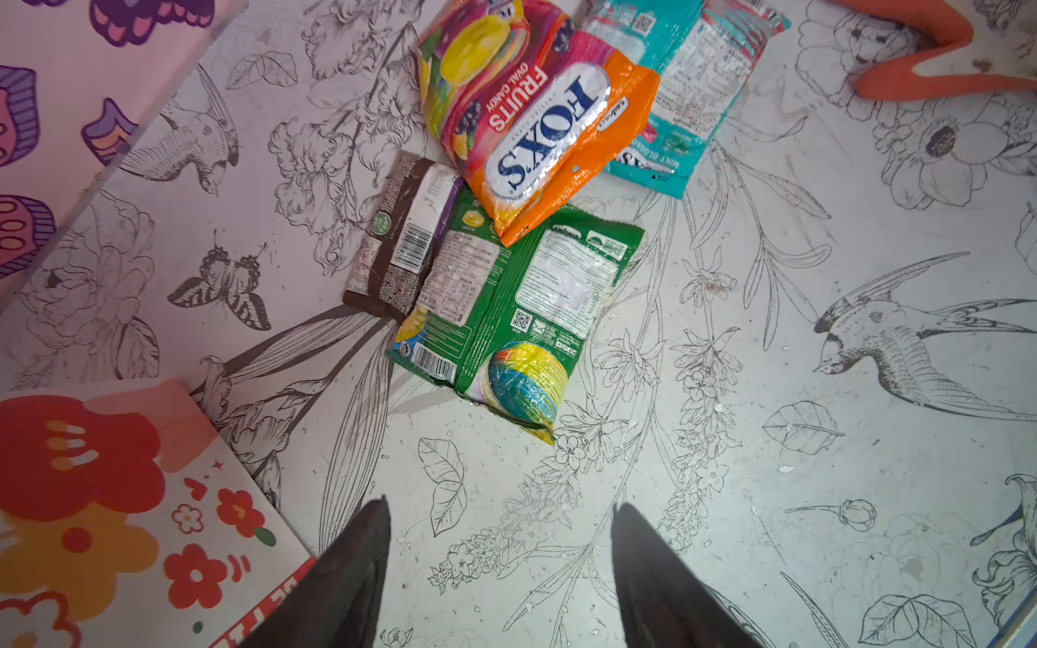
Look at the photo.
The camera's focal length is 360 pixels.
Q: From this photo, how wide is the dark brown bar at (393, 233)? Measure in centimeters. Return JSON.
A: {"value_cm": 5.5}
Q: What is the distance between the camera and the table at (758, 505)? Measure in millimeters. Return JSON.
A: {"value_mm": 245}
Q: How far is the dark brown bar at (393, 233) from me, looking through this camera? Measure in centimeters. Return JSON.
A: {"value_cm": 27.1}
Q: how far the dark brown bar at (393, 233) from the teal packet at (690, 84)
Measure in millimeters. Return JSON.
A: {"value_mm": 232}
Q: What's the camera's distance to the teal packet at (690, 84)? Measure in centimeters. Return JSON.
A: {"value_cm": 25.1}
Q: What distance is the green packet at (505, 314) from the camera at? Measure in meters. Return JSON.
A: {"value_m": 0.246}
